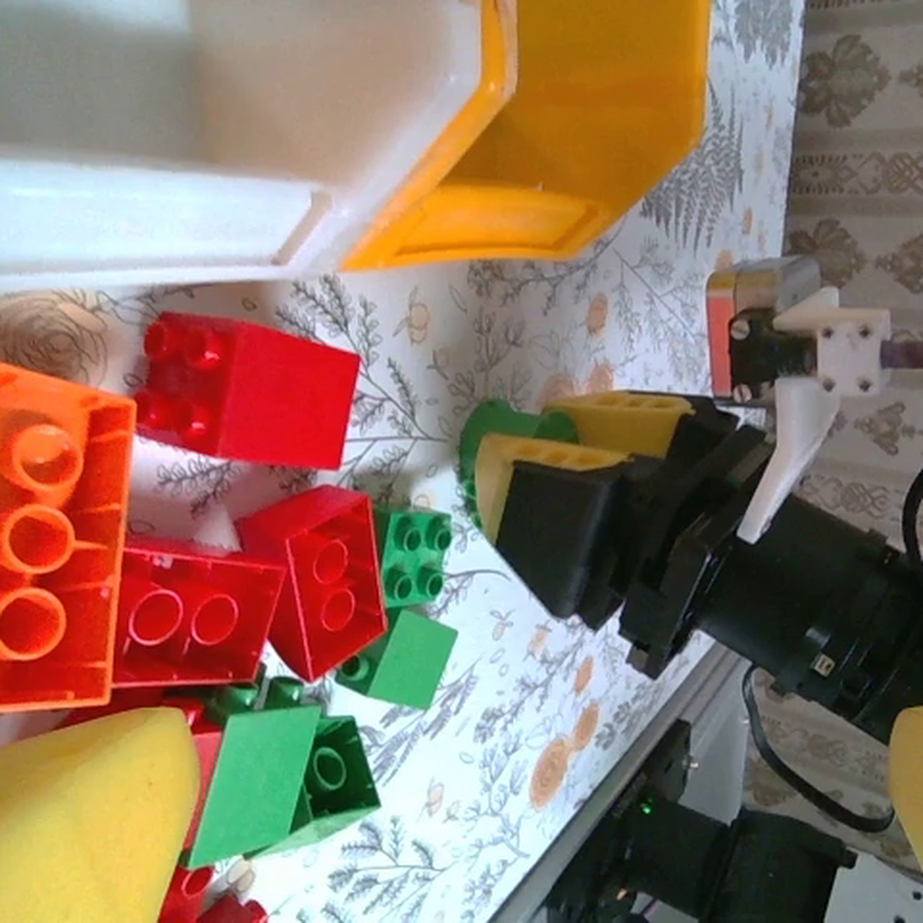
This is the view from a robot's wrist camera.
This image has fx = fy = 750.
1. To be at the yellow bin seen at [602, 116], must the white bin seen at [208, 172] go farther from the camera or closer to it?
Farther.
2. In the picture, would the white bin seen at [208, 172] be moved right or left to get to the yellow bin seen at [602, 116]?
Right.
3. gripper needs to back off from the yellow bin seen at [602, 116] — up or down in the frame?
Down.
